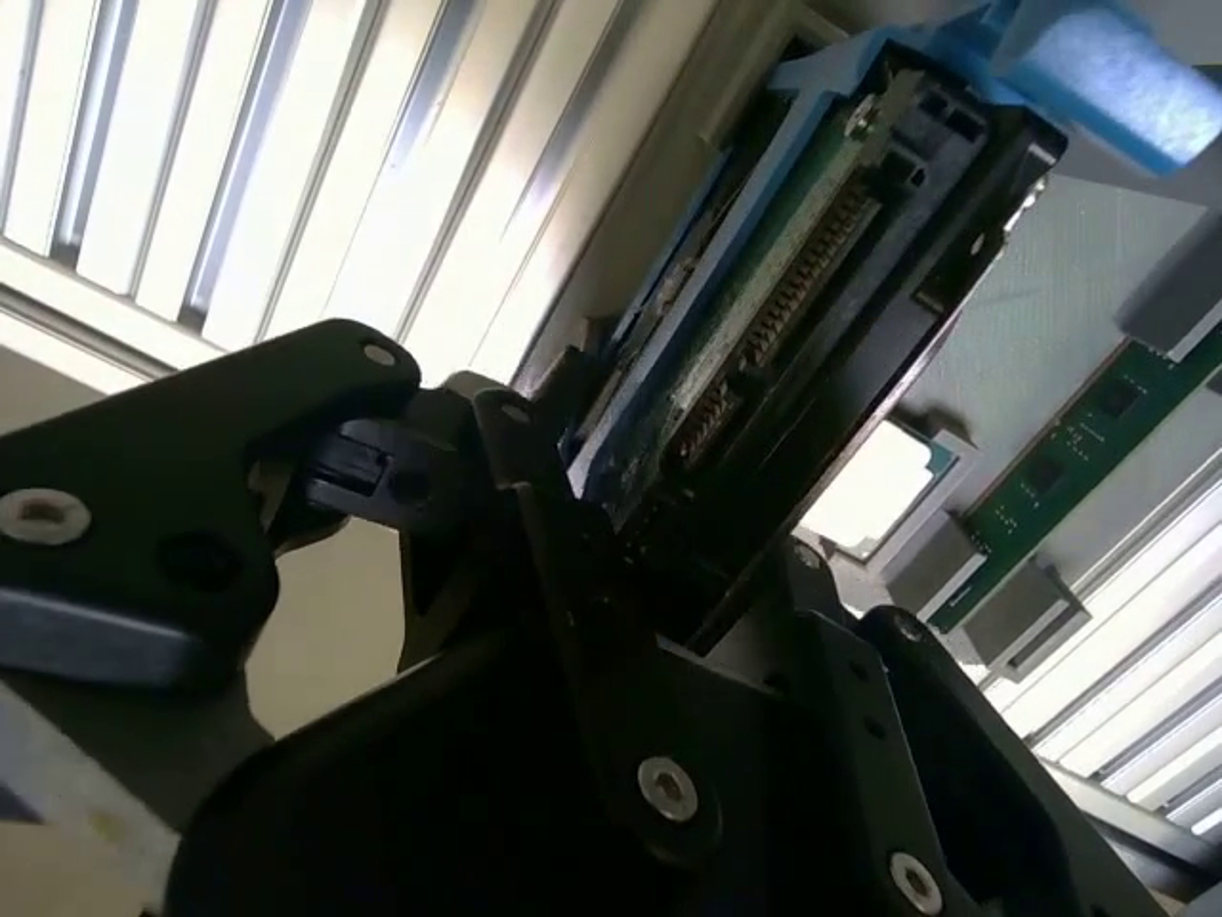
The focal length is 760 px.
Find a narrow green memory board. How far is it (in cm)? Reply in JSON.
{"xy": [1138, 386], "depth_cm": 21.6}
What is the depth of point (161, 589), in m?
0.064
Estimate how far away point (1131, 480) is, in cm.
24.8
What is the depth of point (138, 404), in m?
0.082
